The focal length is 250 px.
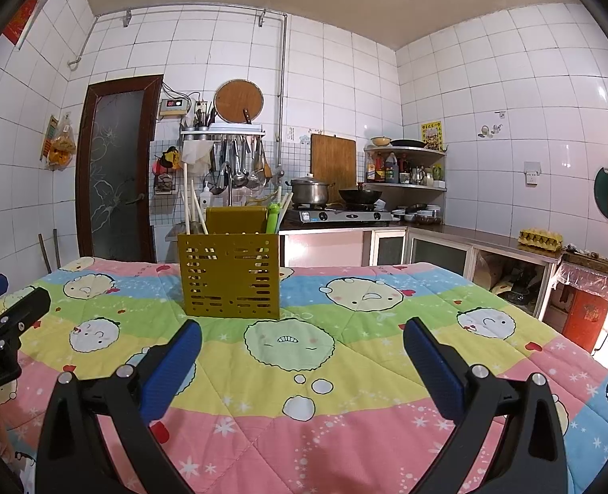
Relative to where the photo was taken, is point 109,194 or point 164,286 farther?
point 109,194

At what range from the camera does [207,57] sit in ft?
4.44

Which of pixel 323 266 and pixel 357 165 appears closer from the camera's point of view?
pixel 323 266

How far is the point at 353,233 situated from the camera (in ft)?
5.02

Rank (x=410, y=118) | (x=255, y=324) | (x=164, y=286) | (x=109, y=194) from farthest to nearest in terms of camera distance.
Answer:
(x=410, y=118), (x=109, y=194), (x=164, y=286), (x=255, y=324)

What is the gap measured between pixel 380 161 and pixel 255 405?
7.194 feet

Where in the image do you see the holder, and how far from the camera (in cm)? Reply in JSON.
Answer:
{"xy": [230, 274], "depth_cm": 34.2}

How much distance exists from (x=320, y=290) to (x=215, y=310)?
0.19 meters

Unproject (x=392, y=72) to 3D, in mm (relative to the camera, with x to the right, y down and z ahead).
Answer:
(964, -1887, 2058)

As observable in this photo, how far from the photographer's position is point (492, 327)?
0.867 ft

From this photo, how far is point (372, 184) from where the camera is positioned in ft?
6.63

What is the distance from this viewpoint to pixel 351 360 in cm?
25.6

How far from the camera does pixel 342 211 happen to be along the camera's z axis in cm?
149.5

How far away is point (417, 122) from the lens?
6.650 ft

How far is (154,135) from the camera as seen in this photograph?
135.5cm

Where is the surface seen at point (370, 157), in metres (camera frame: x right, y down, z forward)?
(0.604, -0.810, 2.068)

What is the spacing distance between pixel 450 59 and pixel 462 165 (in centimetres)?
105.5

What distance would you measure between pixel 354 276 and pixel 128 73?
2.04 metres
